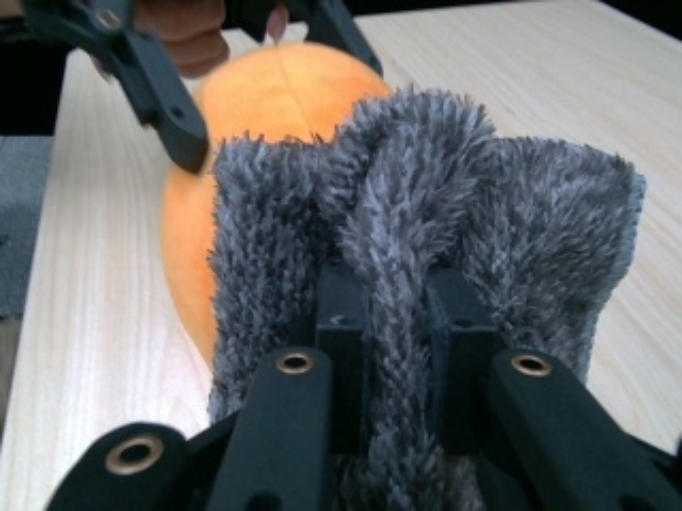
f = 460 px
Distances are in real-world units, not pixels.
The distance of point (107,182) from point (288,130) is about 0.22 m.
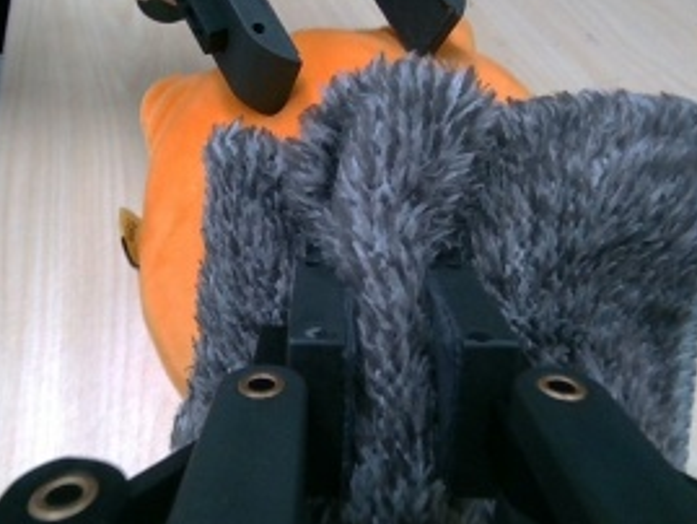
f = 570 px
The distance of point (428,154) from point (690,120) is about 0.04 m.
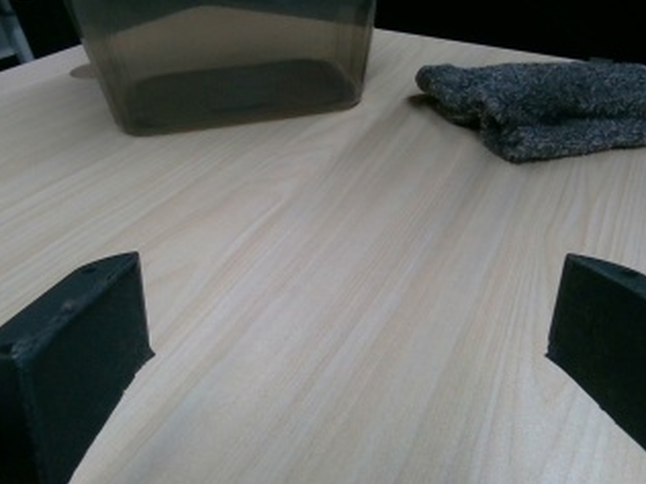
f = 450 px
The distance of point (172,368) from point (127,141) is about 0.21 m.
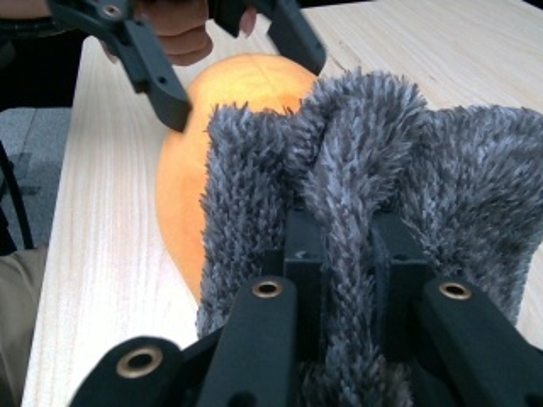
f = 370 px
The distance of point (374,102) from point (143,333) is about 0.17 m.
